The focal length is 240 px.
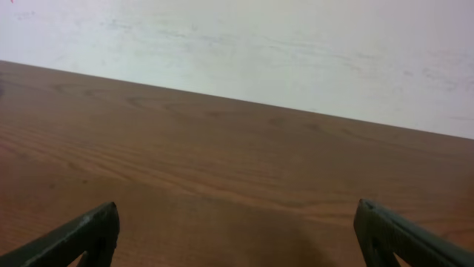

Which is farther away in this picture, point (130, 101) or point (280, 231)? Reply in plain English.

That would be point (130, 101).

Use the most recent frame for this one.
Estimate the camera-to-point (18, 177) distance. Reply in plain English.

Estimated at 0.319m.

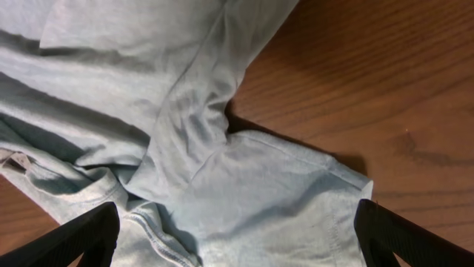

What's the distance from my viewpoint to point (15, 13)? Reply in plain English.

Depth: 0.185m.

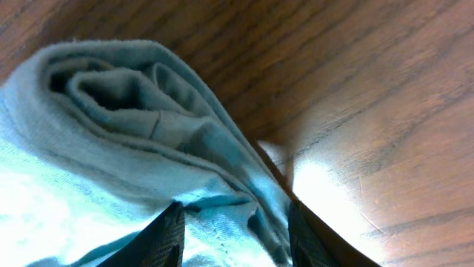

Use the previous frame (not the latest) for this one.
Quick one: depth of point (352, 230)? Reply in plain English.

I'd estimate 0.200m.

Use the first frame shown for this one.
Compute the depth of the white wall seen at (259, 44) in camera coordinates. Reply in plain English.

0.530m from the camera.

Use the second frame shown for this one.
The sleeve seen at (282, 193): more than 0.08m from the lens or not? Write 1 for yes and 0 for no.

1

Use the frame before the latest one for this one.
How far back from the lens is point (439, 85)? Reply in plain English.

Roughly 0.167m.

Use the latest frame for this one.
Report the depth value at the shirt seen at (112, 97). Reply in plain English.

It's 0.070m away.

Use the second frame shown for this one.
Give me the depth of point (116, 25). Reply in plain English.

About 0.180m from the camera.

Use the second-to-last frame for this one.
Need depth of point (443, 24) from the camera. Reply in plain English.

0.158m from the camera.

